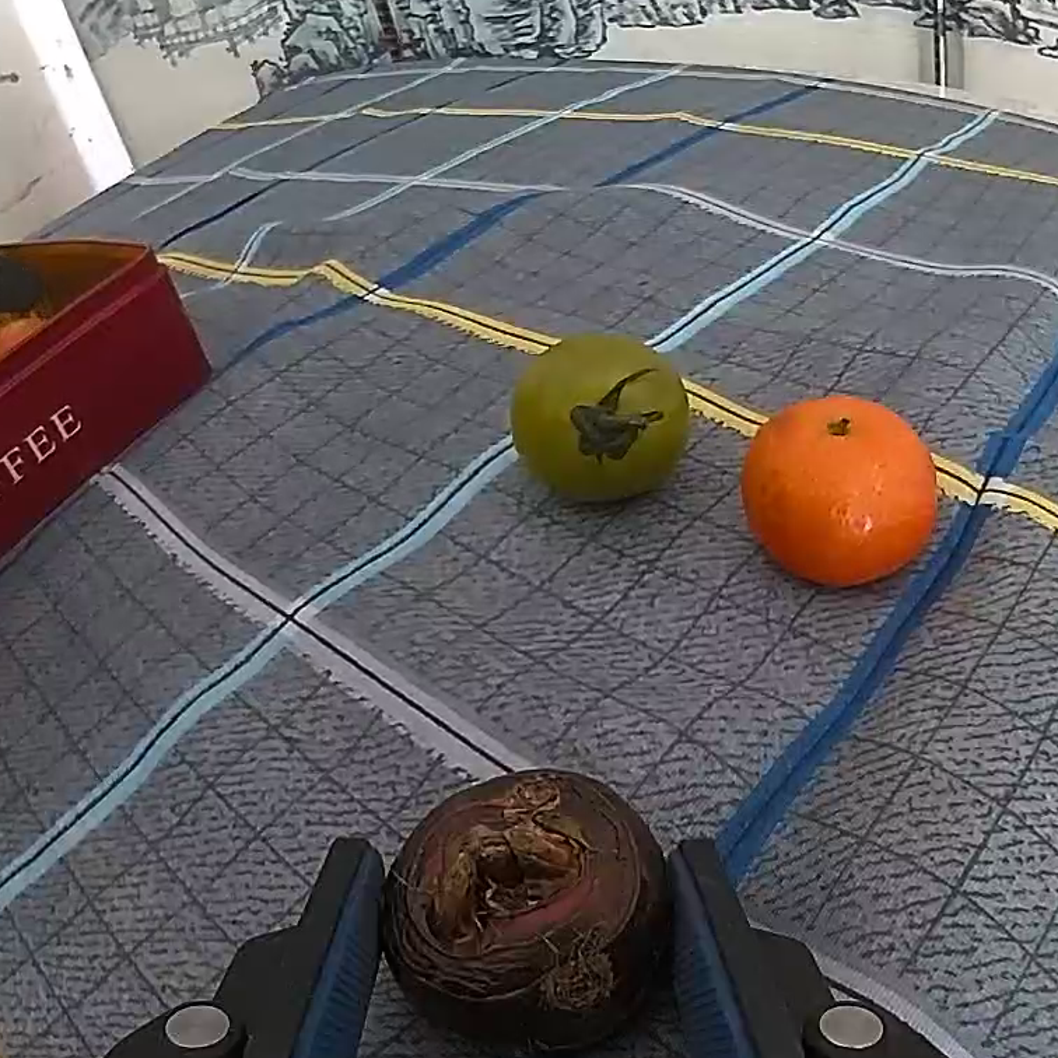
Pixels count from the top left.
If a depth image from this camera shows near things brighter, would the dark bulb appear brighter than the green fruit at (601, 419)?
yes

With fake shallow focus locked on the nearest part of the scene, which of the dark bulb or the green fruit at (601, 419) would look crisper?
the dark bulb

